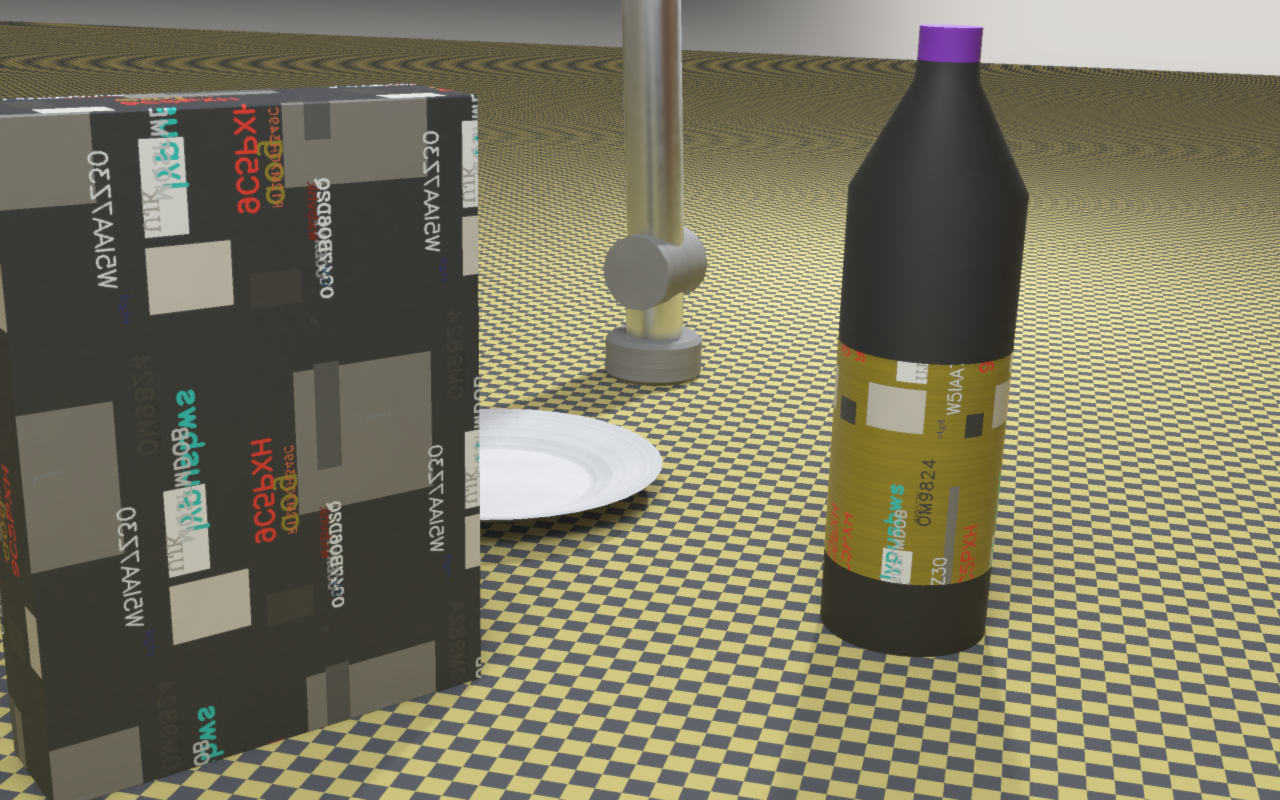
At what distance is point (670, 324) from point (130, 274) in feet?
2.258

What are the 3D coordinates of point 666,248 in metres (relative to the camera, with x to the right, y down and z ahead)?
(0.021, -0.121, 1.198)

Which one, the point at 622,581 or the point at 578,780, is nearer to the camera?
the point at 578,780

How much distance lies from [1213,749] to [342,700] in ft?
1.306

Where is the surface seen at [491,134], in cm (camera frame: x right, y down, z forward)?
(-27.7, -49.6, 279.7)

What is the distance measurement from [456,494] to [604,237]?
46.18 inches

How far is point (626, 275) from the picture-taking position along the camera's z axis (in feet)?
3.969

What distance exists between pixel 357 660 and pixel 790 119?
8.630 ft

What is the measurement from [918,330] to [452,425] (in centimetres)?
22.6

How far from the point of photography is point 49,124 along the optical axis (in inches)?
21.39

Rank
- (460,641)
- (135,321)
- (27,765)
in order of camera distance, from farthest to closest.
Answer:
1. (460,641)
2. (27,765)
3. (135,321)

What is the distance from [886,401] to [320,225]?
28.6 centimetres

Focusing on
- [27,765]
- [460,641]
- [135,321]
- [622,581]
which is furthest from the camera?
[622,581]

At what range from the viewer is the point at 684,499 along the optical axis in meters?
0.975

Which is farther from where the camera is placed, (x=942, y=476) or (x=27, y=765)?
(x=942, y=476)

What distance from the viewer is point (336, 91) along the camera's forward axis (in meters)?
0.646

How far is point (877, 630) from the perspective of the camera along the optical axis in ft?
2.513

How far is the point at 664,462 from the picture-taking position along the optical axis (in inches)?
41.10

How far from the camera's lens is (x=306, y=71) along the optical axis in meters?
4.006

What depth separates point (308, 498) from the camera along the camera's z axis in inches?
25.47

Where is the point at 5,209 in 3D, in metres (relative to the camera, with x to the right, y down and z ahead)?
(-0.229, -0.069, 0.541)

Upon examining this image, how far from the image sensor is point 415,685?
70.7 centimetres
